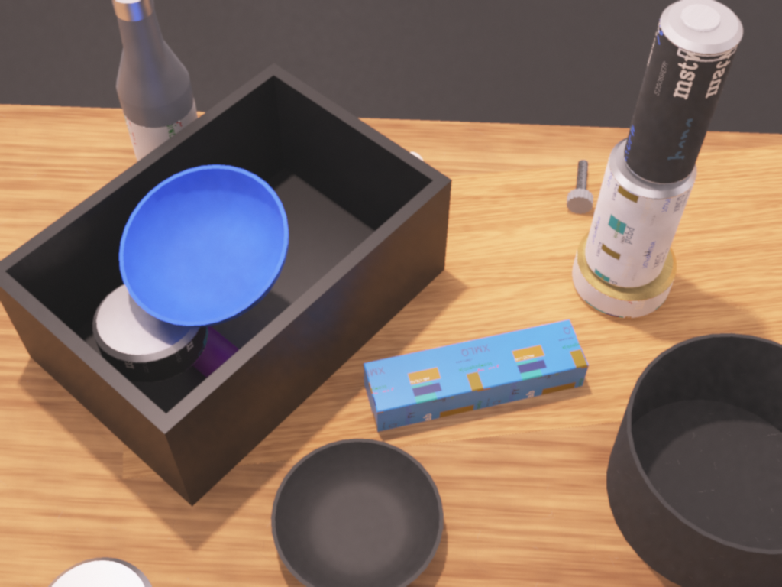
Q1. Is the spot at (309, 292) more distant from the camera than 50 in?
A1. no

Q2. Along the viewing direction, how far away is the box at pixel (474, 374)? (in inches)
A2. 31.9 in

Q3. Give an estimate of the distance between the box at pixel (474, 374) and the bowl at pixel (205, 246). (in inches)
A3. 9.3 in

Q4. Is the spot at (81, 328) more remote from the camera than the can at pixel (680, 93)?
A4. yes

